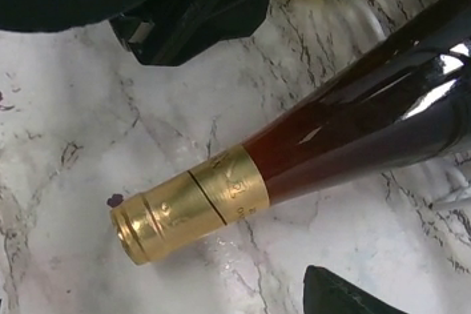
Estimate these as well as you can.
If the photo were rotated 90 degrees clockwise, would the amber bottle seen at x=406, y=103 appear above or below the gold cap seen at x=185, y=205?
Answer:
Below
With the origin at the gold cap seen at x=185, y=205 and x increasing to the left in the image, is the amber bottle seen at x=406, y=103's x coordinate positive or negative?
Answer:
Negative
